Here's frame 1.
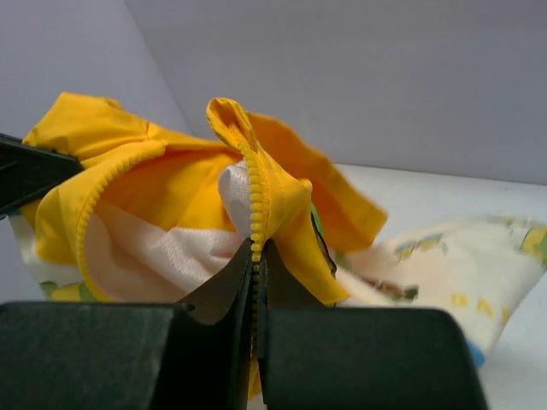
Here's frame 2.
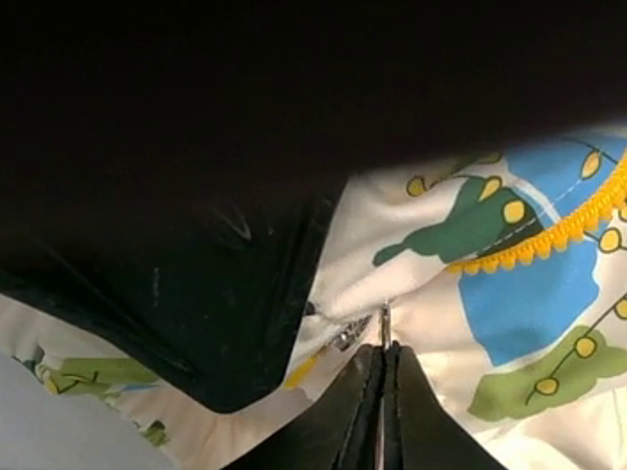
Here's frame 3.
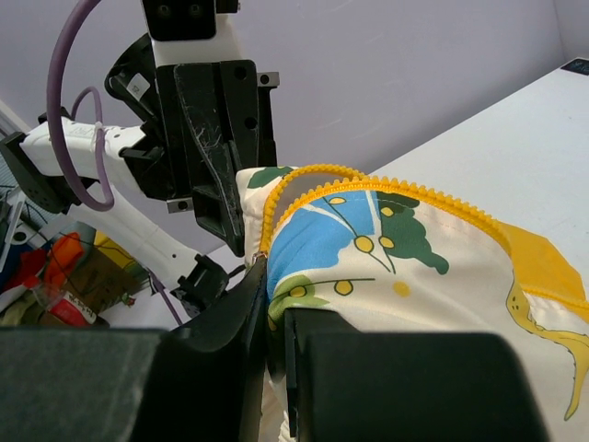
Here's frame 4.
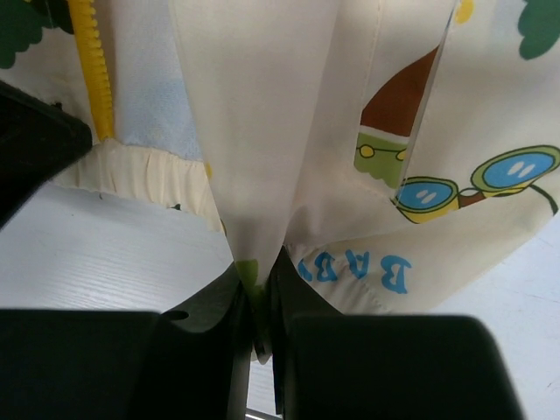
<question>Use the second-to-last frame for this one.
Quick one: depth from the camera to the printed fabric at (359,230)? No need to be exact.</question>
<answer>11 centimeters.</answer>
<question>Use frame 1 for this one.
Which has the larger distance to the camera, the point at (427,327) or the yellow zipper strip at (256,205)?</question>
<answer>The yellow zipper strip at (256,205).</answer>
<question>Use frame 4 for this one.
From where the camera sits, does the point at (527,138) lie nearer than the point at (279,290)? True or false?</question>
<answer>False.</answer>
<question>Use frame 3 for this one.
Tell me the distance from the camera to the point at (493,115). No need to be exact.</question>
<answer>71 centimeters.</answer>
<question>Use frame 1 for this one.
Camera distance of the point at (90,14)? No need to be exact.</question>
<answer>70 centimeters.</answer>
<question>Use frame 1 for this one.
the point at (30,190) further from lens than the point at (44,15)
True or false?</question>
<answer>False.</answer>
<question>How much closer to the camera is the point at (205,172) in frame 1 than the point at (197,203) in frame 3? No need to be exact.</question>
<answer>4 centimeters.</answer>
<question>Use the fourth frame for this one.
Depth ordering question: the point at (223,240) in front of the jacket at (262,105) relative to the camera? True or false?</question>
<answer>False.</answer>
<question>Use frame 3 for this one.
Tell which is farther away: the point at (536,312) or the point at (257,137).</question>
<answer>The point at (257,137).</answer>
